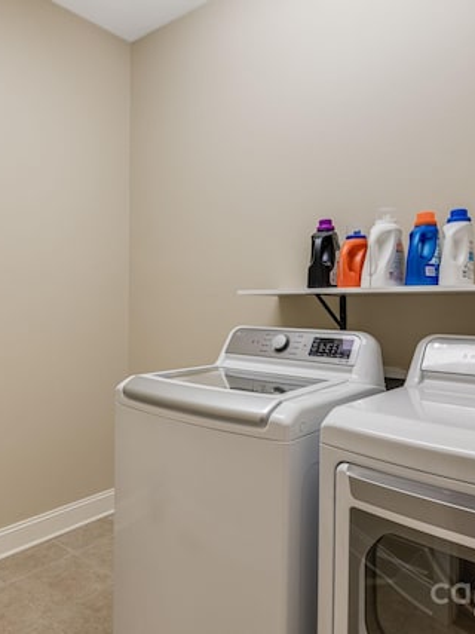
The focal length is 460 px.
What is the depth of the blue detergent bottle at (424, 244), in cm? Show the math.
Edge pixels: (425, 211), (421, 285)
Physical span ≈ 24.3 cm
Apparent span = √((425 - 421)² + (285 - 211)²) = 74 px
Depth = focal length · physical span / apparent span = 460 · 24.3 / 74 = 151.1 cm
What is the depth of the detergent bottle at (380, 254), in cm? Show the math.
Edge pixels: (385, 210), (381, 288)
Physical span ≈ 26.4 cm
Apparent span = √((385 - 381)² + (288 - 210)²) = 78 px
Depth = focal length · physical span / apparent span = 460 · 26.4 / 78 = 155.7 cm
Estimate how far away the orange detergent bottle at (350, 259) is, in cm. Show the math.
Edge pixels: (356, 230), (346, 288)
Physical span ≈ 21.2 cm
Apparent span = √((356 - 346)² + (288 - 230)²) = 59 px
Depth = focal length · physical span / apparent span = 460 · 21.2 / 59 = 165.3 cm
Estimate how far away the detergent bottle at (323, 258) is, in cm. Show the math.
Edge pixels: (327, 218), (320, 288)
Physical span ≈ 26.8 cm
Apparent span = √((327 - 320)² + (288 - 218)²) = 70 px
Depth = focal length · physical span / apparent span = 460 · 26.8 / 70 = 176.1 cm
